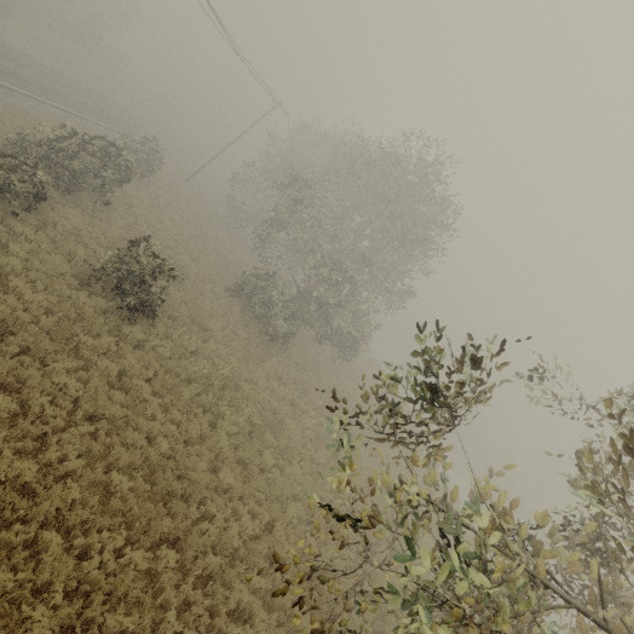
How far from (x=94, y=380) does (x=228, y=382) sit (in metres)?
5.66

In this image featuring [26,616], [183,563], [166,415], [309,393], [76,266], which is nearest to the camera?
[26,616]

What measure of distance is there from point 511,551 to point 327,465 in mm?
13547

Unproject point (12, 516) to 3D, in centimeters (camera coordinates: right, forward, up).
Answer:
(-544, 744, -356)

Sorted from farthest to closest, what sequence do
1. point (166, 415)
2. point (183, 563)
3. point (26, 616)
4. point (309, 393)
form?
point (309, 393), point (166, 415), point (183, 563), point (26, 616)

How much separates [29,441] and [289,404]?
1195cm

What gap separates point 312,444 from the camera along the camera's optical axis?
18.1 meters

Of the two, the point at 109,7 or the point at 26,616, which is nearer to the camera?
the point at 26,616

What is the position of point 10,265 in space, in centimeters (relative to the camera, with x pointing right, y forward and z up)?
(-879, 1164, 151)

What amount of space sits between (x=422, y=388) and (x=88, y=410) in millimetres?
9147

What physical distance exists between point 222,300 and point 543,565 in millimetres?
19990

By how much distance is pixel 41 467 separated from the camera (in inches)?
340

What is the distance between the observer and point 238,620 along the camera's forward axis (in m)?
9.44

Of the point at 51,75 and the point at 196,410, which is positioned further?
the point at 51,75

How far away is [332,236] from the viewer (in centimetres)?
2402

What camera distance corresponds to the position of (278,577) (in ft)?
35.7

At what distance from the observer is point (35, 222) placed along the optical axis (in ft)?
47.2

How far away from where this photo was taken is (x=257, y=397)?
17.3 meters

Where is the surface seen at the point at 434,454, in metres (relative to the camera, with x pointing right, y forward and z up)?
(1.79, 5.81, -2.05)

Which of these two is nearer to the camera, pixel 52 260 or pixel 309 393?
pixel 52 260
